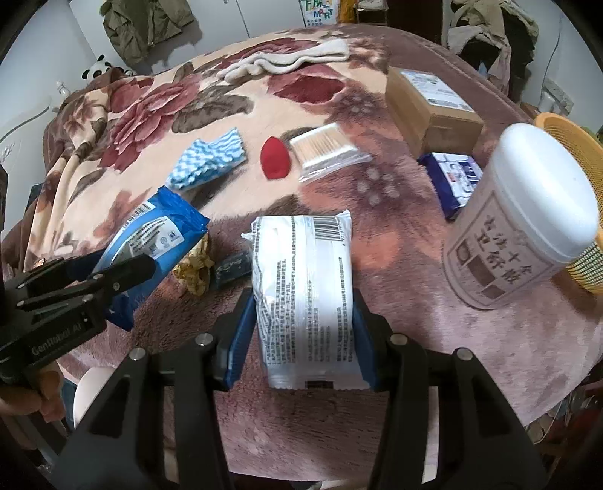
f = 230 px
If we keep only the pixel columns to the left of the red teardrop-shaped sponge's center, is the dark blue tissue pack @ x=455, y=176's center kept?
No

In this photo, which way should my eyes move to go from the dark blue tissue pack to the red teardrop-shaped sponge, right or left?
Left

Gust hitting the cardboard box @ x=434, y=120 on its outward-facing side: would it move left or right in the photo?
Left

